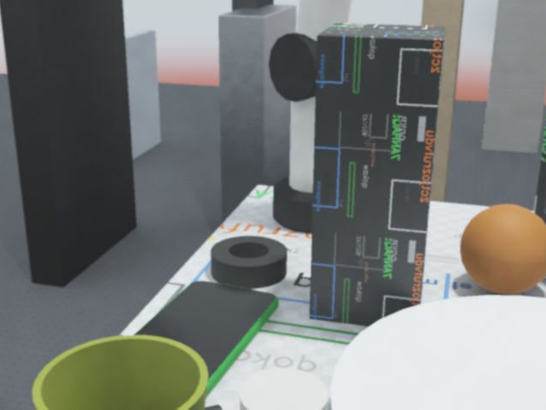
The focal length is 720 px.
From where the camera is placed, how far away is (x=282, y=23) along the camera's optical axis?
7.583ft

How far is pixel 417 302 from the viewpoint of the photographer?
0.48 metres

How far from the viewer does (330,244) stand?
485 mm

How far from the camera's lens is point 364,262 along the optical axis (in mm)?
483

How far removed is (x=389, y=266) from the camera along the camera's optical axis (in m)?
0.48

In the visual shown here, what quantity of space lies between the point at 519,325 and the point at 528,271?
5.4cm

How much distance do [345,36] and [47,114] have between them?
171.5 cm

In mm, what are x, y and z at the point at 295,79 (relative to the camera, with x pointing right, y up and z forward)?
(19, 106, 618)

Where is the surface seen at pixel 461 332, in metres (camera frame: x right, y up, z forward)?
(0.121, -0.082, 0.467)

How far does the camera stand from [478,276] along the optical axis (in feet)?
1.74

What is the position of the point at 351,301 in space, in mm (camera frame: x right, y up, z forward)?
(54, -65, 495)

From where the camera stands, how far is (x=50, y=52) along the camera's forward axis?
6.543 ft

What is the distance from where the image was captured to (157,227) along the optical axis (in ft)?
8.71

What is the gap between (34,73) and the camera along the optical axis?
1.97 meters

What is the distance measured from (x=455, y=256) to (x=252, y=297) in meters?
0.19
